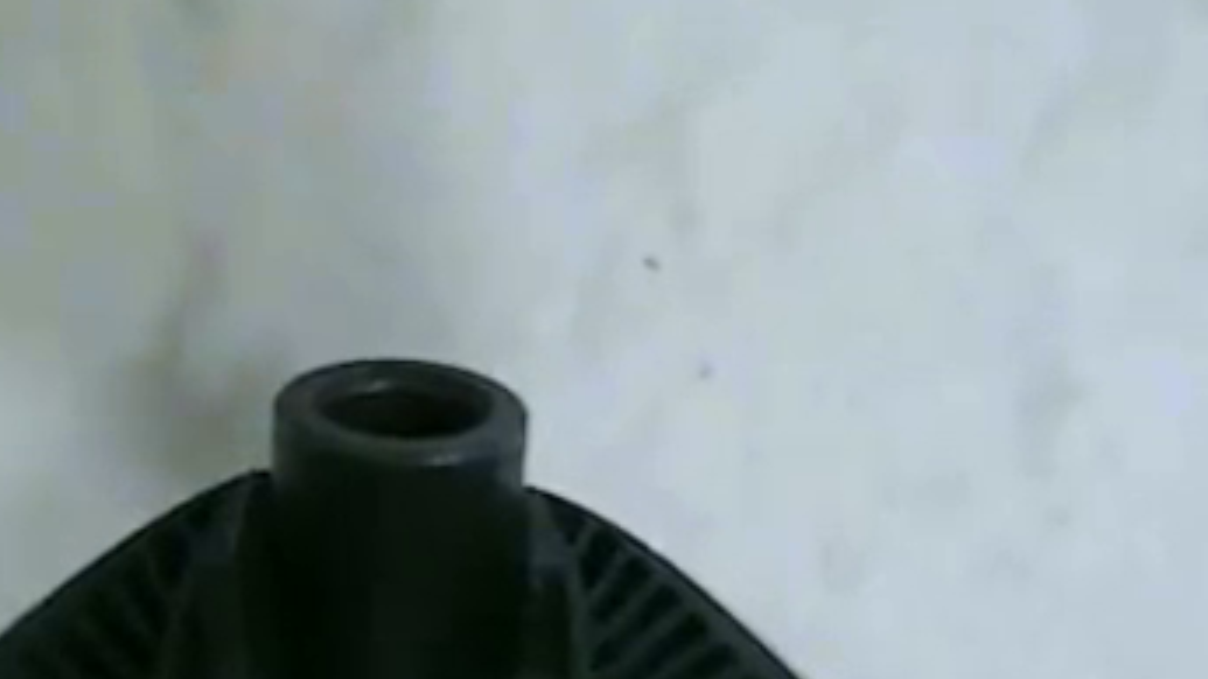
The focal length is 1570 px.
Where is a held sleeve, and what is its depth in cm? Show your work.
Pixel: (397, 659)
Edge pixels: (273, 617), (525, 624)
Apparent span = √((525 − 273)² + (624 − 617)²) = 252 px
Physical span ≈ 1.9 cm
Distance = focal length × physical span ÷ apparent span = 1570 × 1.9 ÷ 252 = 11.8 cm
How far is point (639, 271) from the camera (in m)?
0.137
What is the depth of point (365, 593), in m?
0.113
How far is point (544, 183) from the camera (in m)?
0.134
